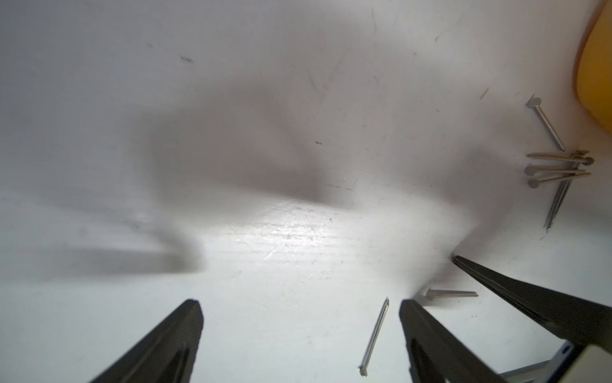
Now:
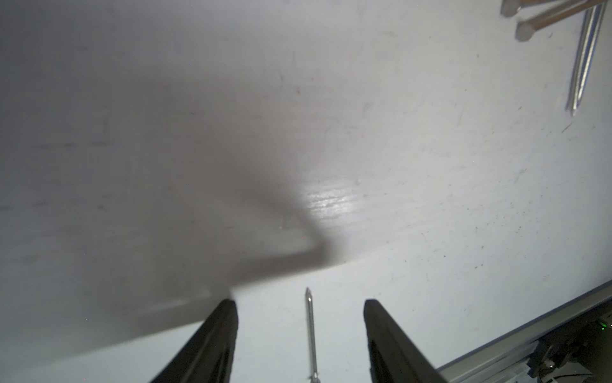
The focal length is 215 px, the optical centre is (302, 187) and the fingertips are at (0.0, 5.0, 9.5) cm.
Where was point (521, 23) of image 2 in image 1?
[533, 180]
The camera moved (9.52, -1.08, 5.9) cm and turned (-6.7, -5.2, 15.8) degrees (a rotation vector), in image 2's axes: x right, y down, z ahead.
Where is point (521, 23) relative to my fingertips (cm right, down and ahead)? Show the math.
In image 1: (533, 180)
Lens distortion: small, but non-square pixels can throw off triangulation
Estimated depth ≈ 9.6 cm
Right of the camera ≈ 9.8 cm
Down from the camera ≈ -6.9 cm
From the fingertips = (right, down, depth) − fingertips = (9.8, -6.9, 9.6) − (0.0, 5.0, 9.5) = (9.8, -11.9, 0.1) cm
Between the fingers? no
